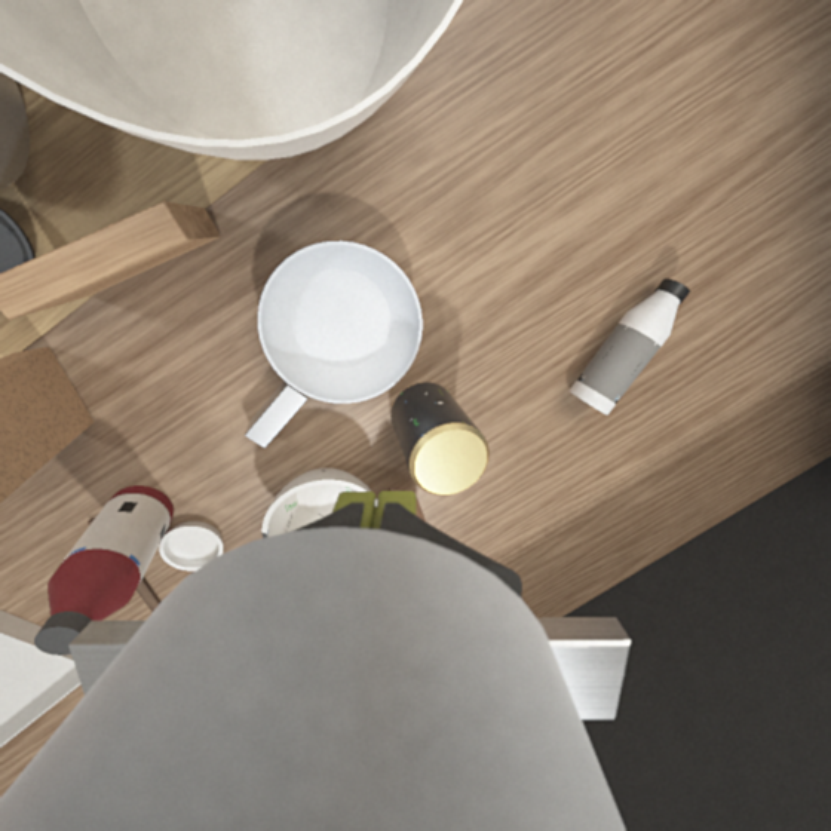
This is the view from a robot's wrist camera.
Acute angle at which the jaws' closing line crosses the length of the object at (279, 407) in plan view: 46 degrees
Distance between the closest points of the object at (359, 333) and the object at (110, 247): 48 mm
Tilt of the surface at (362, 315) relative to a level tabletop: 0 degrees
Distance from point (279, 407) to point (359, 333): 105 mm
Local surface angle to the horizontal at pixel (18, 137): 90 degrees
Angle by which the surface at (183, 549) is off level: 1 degree
